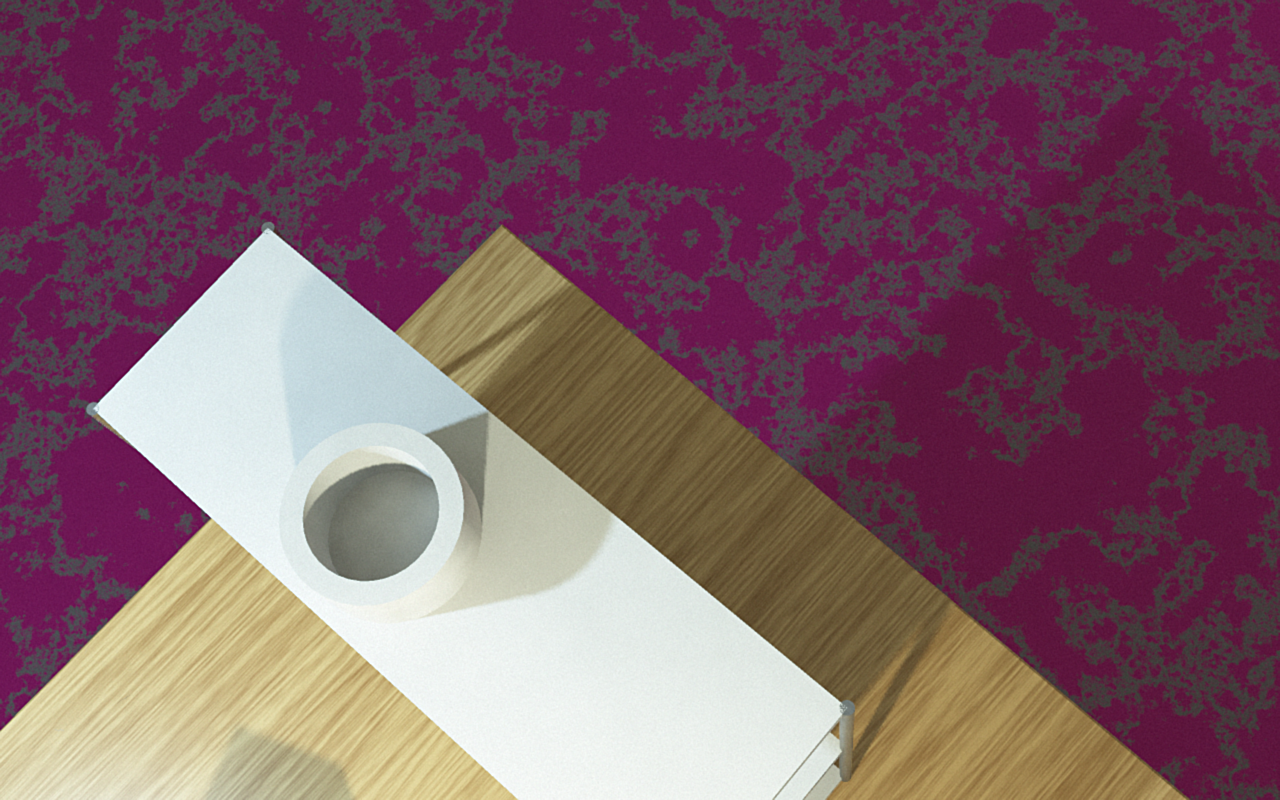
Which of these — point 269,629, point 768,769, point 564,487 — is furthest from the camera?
point 269,629

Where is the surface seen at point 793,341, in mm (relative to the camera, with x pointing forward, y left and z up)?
(2303, -213, 81)

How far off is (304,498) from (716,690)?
247mm

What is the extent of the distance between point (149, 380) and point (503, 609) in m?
0.262

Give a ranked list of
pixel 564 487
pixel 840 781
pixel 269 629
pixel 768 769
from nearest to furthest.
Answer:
pixel 768 769, pixel 564 487, pixel 840 781, pixel 269 629

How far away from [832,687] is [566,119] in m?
1.417

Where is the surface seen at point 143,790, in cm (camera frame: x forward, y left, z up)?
(124.6, 37.3, -29.4)

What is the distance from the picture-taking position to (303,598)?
936mm

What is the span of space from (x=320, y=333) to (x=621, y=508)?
358 millimetres

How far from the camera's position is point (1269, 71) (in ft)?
7.723

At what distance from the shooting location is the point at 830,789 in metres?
1.177

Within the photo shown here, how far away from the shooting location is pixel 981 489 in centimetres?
220.5

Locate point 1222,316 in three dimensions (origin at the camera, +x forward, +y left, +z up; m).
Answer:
(2.245, -0.789, 0.113)

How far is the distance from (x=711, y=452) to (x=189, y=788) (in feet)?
1.535

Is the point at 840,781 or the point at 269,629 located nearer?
the point at 840,781

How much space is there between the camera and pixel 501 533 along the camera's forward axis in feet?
3.070

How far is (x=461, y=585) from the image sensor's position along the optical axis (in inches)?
36.50

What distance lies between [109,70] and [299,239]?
446mm

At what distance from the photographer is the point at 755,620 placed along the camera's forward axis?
1.235 m

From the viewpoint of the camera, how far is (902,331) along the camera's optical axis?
2290 mm

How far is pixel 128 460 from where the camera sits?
2360 mm

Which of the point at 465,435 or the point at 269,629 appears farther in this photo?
the point at 269,629

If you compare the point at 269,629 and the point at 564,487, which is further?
the point at 269,629
